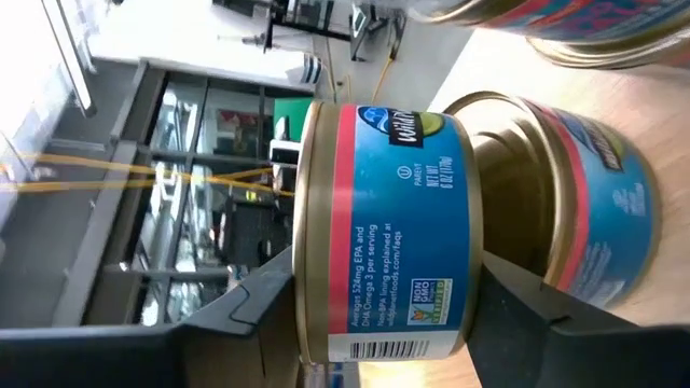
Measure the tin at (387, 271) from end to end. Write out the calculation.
True size: about 6.7 cm
Opposite edges: (387, 109), (387, 359)
Size in the image = 359 - 109 = 250 px
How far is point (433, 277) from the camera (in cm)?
8.0
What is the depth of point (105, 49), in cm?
393.3
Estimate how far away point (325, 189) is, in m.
0.081
